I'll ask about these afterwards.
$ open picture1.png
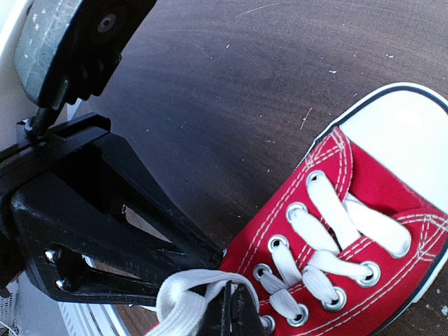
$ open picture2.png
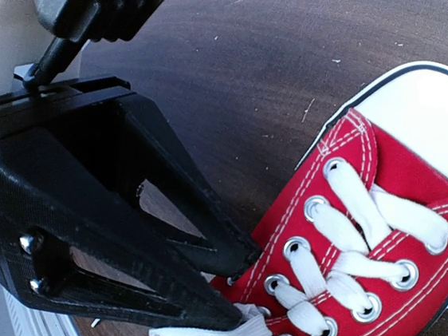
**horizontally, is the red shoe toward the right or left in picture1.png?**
Right

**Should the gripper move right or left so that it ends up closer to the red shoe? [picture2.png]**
Right

